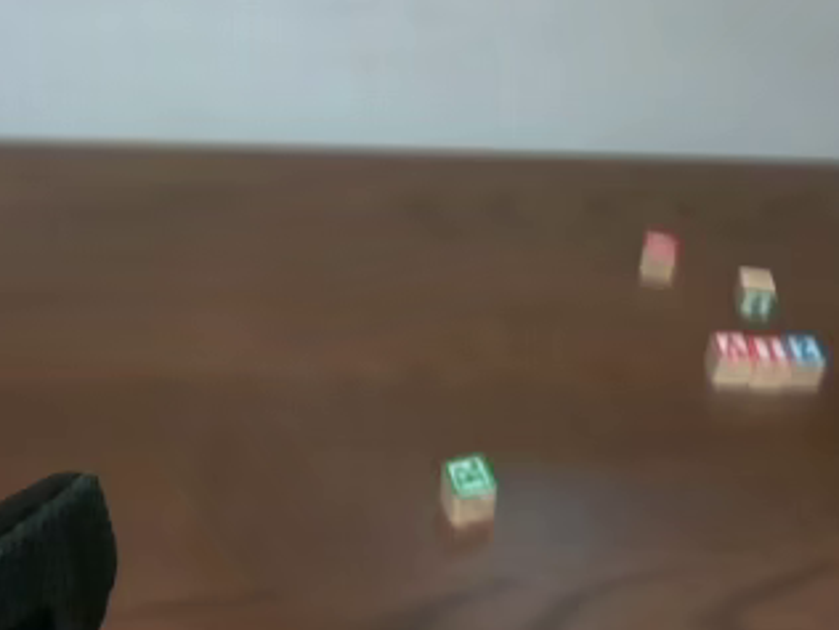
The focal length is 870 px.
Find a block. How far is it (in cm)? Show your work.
Location: (468, 477)
Opposite edges: (460, 458), (476, 523)
Apparent size = sqrt((476 - 460)^2 + (523 - 458)^2) = 67 px
Real size: about 4.4 cm
Distance = focal length * real size / apparent size = 870 * 4.4 / 67 = 57.1 cm
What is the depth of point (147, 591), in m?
0.52
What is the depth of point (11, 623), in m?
0.08
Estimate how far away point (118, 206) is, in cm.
83.1
